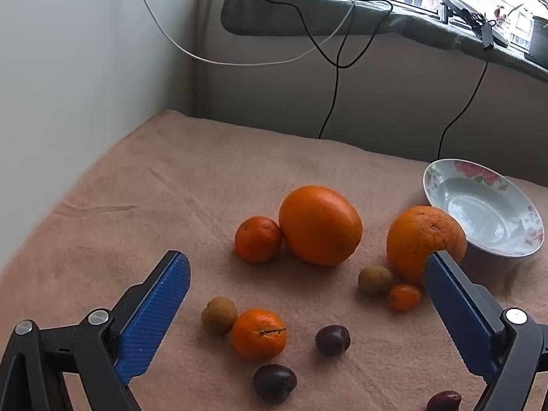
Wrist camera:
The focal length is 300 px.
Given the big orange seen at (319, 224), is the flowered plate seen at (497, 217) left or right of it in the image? Right.
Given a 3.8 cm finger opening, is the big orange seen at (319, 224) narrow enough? No.
